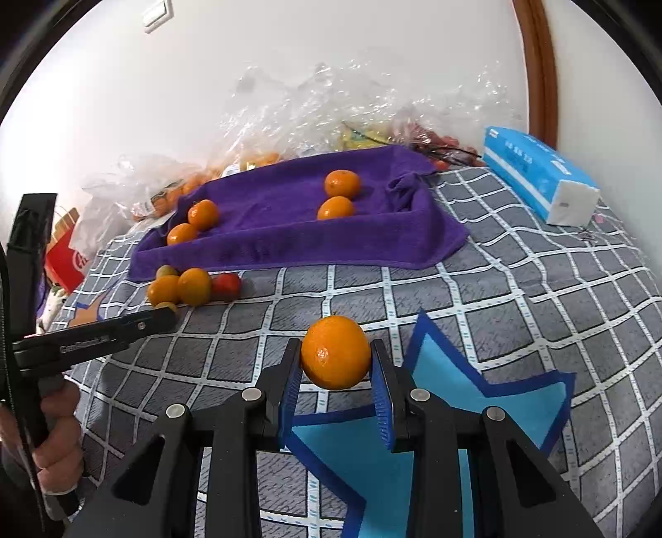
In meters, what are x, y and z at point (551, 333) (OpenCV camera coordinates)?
(0.134, 0.032, 0.114)

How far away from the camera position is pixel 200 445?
6.2 centimetres

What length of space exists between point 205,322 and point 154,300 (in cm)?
6.8

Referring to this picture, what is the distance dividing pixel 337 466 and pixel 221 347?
116 mm

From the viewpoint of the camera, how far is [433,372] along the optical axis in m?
0.125

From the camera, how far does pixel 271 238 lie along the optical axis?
0.206 meters

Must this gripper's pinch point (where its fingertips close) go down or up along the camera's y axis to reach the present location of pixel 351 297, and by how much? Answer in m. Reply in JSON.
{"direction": "up", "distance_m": 0.025}

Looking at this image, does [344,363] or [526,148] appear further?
[526,148]

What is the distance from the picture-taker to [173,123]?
422mm

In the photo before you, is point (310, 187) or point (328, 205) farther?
point (310, 187)

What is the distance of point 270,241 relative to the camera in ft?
0.684

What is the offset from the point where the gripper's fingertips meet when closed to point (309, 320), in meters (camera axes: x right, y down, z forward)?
(-0.019, -0.010, 0.042)

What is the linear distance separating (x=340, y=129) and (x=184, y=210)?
0.277 meters

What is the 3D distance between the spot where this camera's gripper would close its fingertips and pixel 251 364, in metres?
0.063

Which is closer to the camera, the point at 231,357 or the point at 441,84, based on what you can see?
the point at 231,357

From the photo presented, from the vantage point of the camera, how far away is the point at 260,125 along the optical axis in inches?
15.68

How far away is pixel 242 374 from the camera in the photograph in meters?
0.149

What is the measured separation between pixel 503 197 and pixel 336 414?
0.265 metres

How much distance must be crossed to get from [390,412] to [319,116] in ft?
1.444

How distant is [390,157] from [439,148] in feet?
0.281

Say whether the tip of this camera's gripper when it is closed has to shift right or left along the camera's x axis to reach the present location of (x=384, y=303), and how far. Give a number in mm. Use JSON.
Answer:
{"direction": "right", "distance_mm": 31}

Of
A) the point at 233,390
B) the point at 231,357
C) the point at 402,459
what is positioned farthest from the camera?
the point at 231,357

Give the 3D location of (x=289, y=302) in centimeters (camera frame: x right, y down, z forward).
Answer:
(-3.4, 1.5, 18.7)

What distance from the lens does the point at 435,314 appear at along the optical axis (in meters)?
0.149

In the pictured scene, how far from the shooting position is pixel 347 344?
0.337 feet

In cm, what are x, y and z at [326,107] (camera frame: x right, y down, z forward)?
(-1.6, -29.2, 35.5)

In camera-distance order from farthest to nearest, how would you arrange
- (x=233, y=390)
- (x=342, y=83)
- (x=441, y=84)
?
(x=441, y=84) > (x=342, y=83) > (x=233, y=390)
